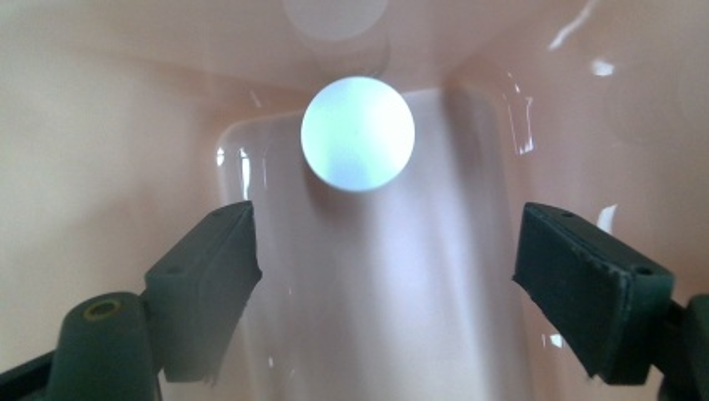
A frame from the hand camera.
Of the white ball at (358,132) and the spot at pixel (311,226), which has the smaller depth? Pretty sure it's the white ball at (358,132).
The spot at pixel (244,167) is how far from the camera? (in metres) Somewhere near 0.186m.
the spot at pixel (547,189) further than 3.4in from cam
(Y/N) Y
